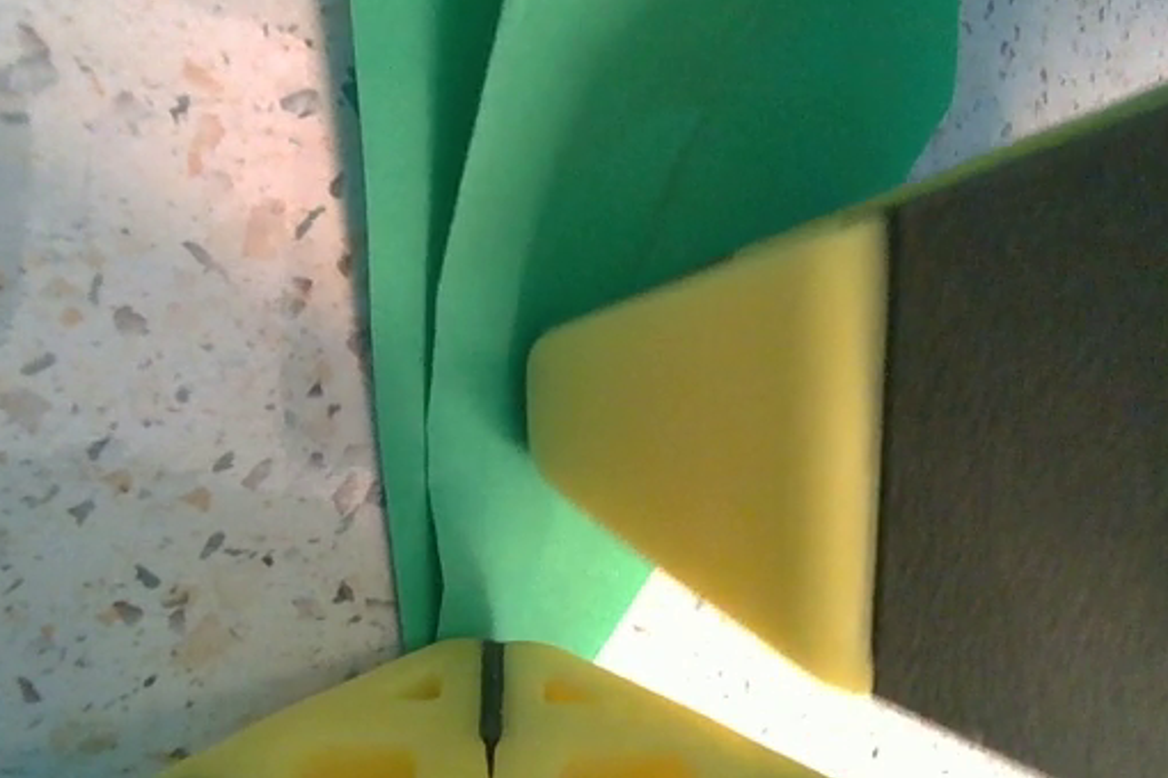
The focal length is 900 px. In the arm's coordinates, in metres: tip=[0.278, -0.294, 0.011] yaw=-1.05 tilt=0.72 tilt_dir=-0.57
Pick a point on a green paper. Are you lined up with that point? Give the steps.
Green paper: pixel (722, 56)
Where the gripper would land if lowered vertically: (474, 679)
Gap right in the picture ≈ 0.037 m
Gap up in the picture ≈ 0.068 m
Picture right, in the arm's axes = (cos(yaw), sin(yaw)) = (cos(-1.05), sin(-1.05)) = (0.498, -0.867)
Picture up, in the arm's axes = (-sin(yaw), cos(yaw)) = (0.867, 0.498)
Move = gap right × picture right + gap up × picture up = 0.037 × (0.498, -0.867) + 0.068 × (0.867, 0.498) = (0.077, 0.002) m
New position = tip + move = (0.278, -0.294) + (0.077, 0.002) = (0.355, -0.292) m
Distance to move = √(0.077² + 0.002²) = 0.077 m
Lined up (within 0.02 m)? 0.077 ≥ 0.02, so no
